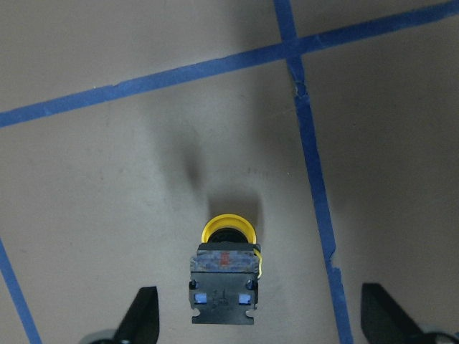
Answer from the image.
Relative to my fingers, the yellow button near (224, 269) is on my left.
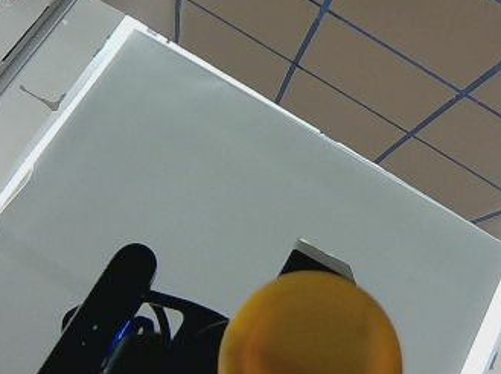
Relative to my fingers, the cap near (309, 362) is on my left.
